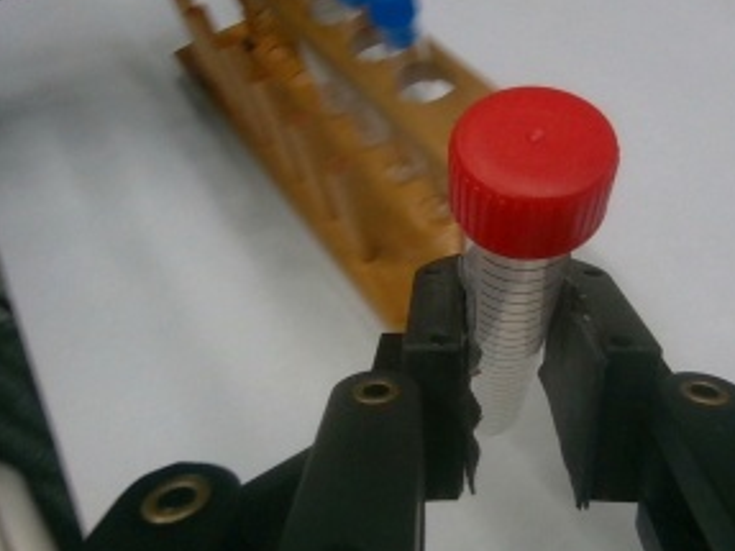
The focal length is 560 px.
The depth of the wooden tube rack is 7.7 in.
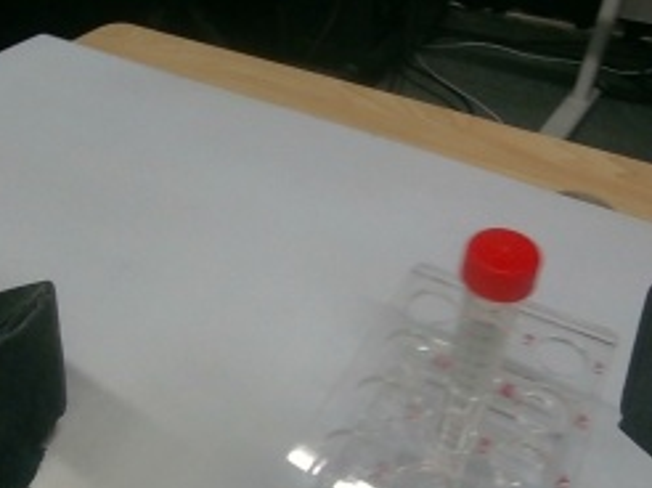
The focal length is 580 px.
The depth of the red cap is 6.2 in.
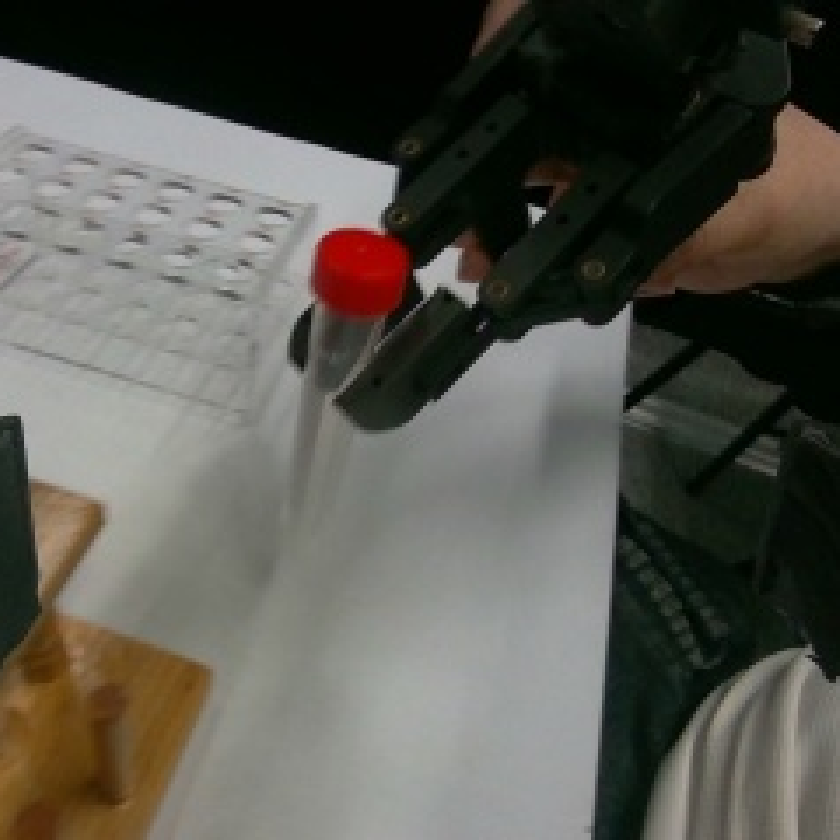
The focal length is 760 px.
The depth of the red cap is 6.5 in.
